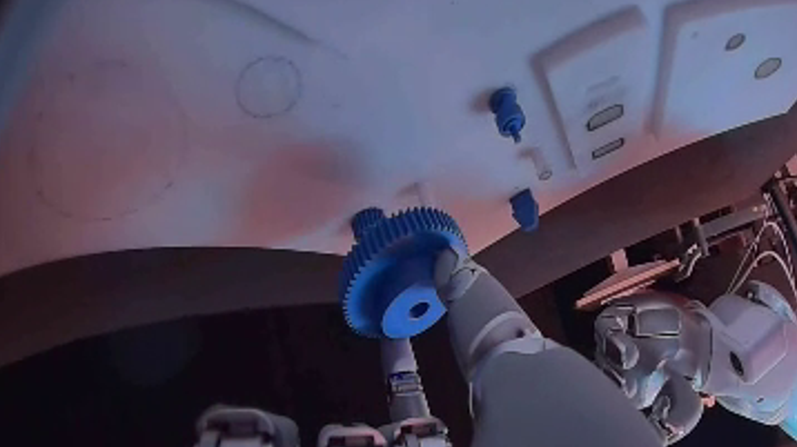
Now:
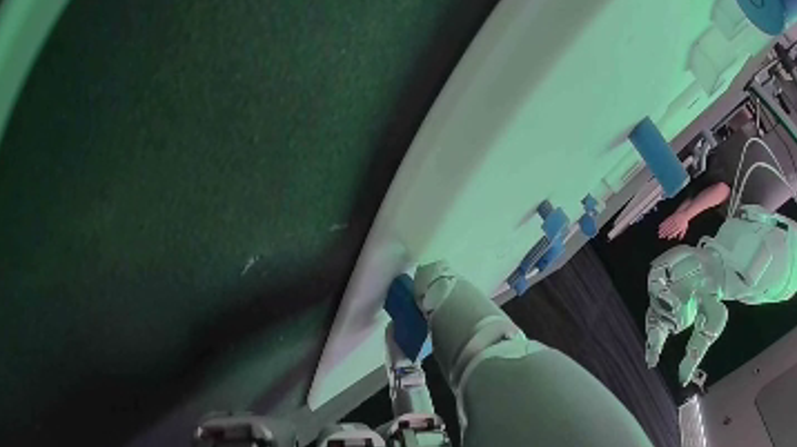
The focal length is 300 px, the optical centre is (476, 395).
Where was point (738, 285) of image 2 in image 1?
[727, 376]
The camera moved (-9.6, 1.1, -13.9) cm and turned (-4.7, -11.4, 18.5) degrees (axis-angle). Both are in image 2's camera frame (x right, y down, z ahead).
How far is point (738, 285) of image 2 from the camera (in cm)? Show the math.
Match in image 1: (727, 376)
Lens distortion: too large to triangulate
Depth: about 30.9 cm
